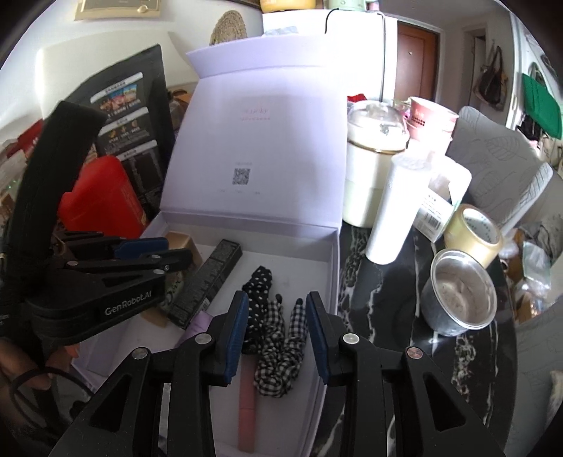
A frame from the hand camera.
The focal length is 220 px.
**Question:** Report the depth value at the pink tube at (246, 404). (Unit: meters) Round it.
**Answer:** 0.14 meters

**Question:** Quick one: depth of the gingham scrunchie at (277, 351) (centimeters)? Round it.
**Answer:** 16 centimeters

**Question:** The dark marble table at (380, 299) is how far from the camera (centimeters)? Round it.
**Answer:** 22 centimeters

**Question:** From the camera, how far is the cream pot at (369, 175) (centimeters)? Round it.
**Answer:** 22 centimeters

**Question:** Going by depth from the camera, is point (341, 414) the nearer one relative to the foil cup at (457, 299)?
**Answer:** yes

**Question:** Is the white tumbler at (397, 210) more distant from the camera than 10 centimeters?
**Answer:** yes

